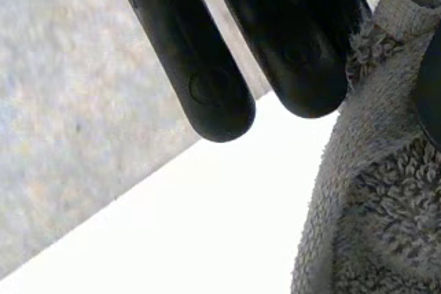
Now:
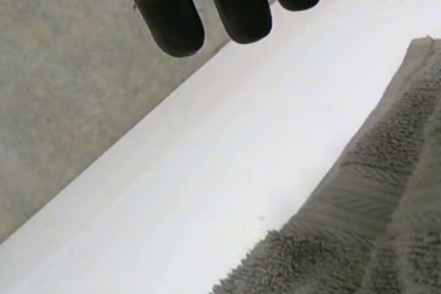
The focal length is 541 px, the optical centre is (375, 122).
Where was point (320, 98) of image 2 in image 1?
[231, 271]
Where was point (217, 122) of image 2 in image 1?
[137, 267]
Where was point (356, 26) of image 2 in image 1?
[277, 194]
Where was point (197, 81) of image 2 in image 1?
[128, 205]
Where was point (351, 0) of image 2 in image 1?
[279, 159]
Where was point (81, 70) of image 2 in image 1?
[14, 185]
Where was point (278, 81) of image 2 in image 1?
[199, 236]
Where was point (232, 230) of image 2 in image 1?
out of view
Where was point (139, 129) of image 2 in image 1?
[63, 247]
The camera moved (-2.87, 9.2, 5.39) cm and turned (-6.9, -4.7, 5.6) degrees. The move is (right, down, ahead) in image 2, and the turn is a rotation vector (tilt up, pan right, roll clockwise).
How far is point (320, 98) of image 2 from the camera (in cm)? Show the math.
Same point in image 1: (231, 271)
Lens distortion: small
Without the rotation = (231, 271) rotated by (6.9, 4.7, -5.6) degrees = (292, 212)
Parallax in y = 212 − 98 = 114 px
Pixels from centre = 212 − 122 = 90 px
Depth = (focal length × move down − pixels from centre × move ahead) / parallax = (541 × 9.2 − 90 × 5.39) / 114 = (4977.2 − 485.1) / 114 = 4492.1 / 114 = 39.4 cm
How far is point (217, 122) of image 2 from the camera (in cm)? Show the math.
Same point in image 1: (137, 267)
Lens distortion: small
Without the rotation = (137, 267) rotated by (6.9, 4.7, -5.6) degrees = (205, 215)
Parallax in y = 215 − 122 = 93 px
Pixels from centre = 215 − 122 = 93 px
Depth = (focal length × move down − pixels from centre × move ahead) / parallax = (541 × 9.2 − 93 × 5.39) / 93 = (4977.2 − 501.27) / 93 = 4475.93 / 93 = 48.1 cm
